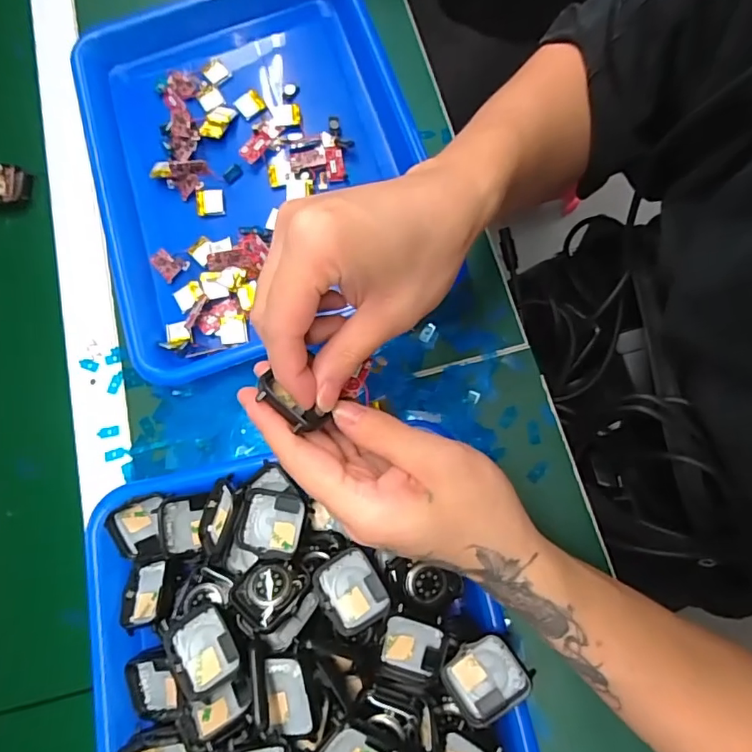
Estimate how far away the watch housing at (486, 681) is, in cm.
28.8
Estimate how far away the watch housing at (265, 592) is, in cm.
30.1
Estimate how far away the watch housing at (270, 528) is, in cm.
31.6
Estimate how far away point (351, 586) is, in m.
0.297
